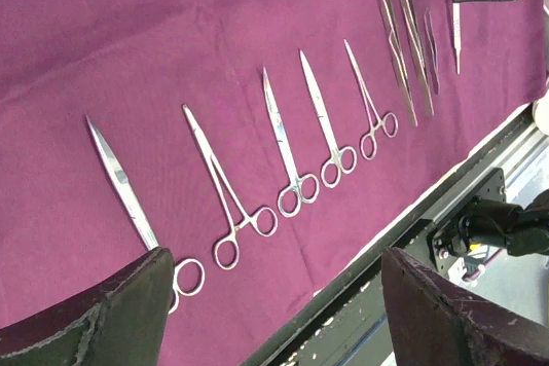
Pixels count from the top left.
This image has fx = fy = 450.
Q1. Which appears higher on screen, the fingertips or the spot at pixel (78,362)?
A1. the fingertips

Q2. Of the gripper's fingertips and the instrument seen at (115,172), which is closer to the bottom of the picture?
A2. the gripper's fingertips

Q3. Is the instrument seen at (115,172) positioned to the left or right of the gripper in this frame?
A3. left

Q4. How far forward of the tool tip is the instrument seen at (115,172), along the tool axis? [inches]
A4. 5.0 inches

